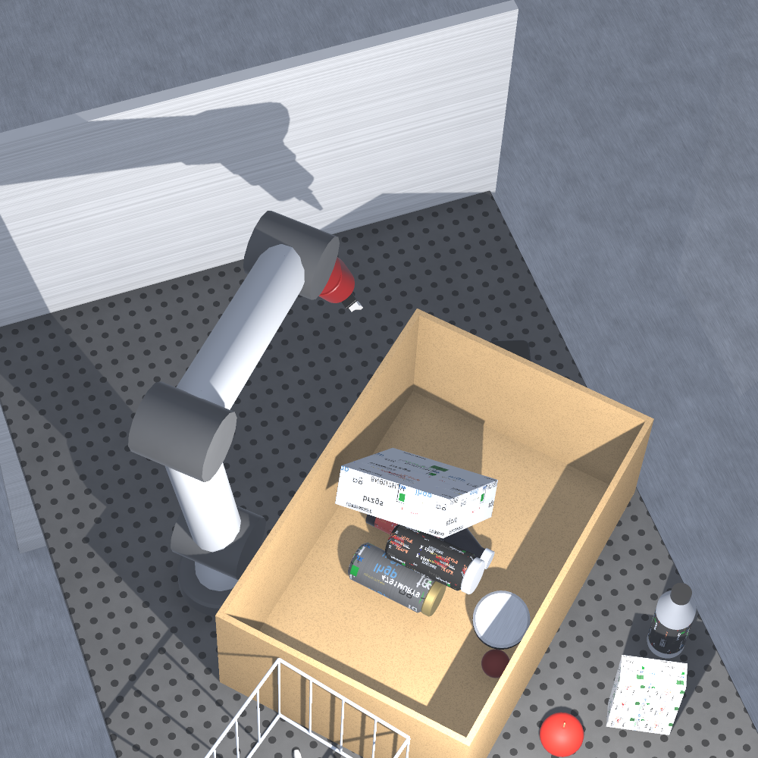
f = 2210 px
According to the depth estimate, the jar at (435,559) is 3.27m from the camera.
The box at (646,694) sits 3.15m from the camera.
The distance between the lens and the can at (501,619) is 3.26m.
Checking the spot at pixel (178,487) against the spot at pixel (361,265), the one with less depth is the spot at pixel (178,487).
